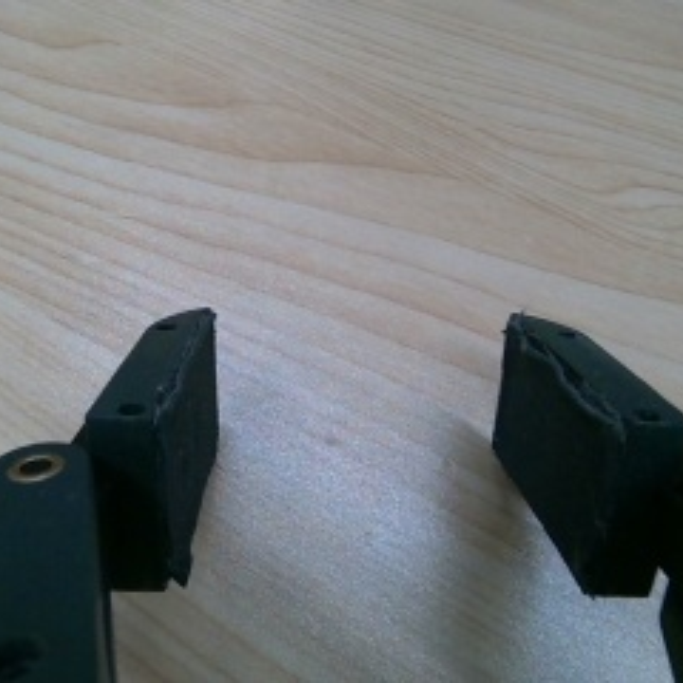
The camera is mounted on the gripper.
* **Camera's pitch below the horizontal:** 54 degrees
